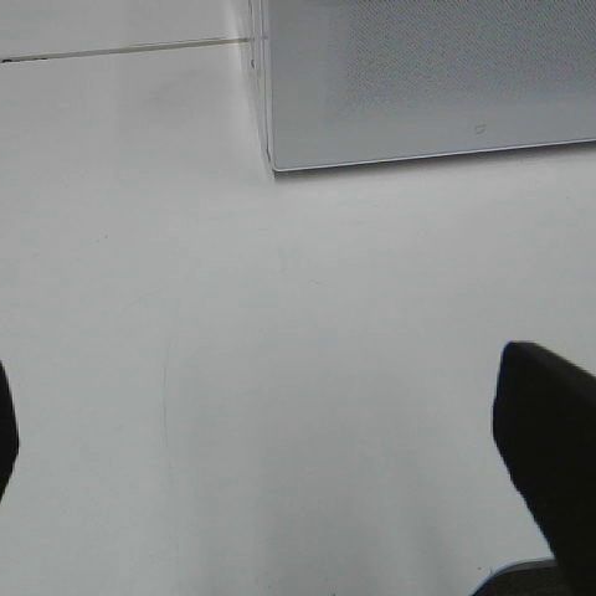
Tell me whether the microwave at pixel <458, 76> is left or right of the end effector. Right
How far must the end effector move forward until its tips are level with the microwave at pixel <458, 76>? 381 mm
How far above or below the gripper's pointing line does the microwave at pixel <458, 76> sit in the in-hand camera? 45 mm up
